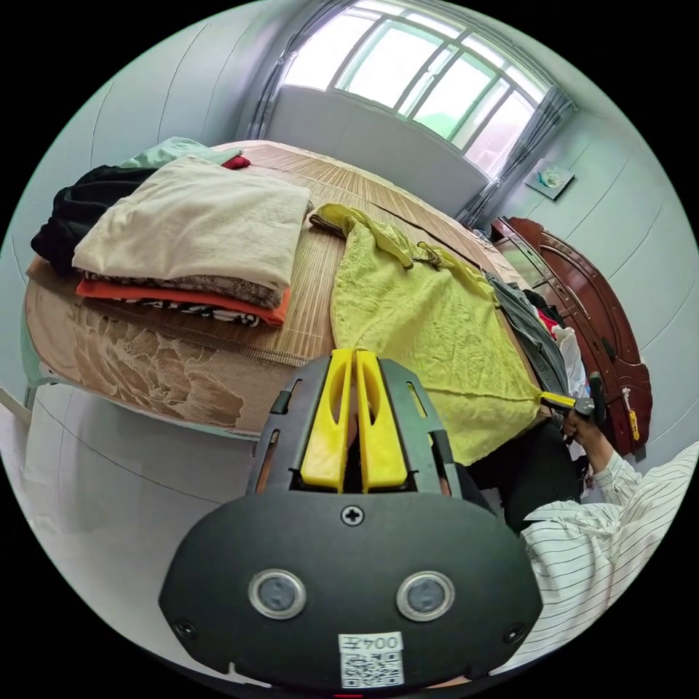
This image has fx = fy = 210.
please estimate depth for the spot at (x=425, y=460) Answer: 65 millimetres
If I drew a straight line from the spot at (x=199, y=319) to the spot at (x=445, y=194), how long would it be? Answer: 2839 millimetres
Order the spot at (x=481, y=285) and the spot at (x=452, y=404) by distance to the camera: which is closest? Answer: The spot at (x=452, y=404)
